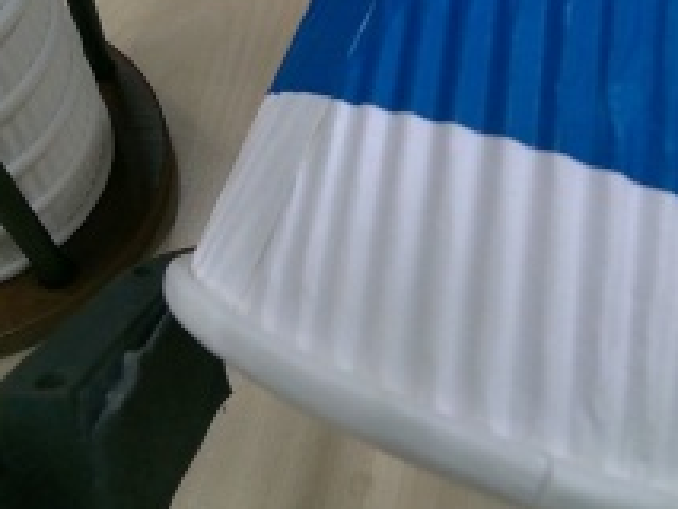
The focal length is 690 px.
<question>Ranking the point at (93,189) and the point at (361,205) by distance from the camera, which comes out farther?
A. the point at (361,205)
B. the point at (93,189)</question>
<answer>B</answer>
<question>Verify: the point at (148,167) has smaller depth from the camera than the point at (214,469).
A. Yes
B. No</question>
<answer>B</answer>
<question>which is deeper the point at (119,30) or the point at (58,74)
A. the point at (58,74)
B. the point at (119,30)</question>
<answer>B</answer>
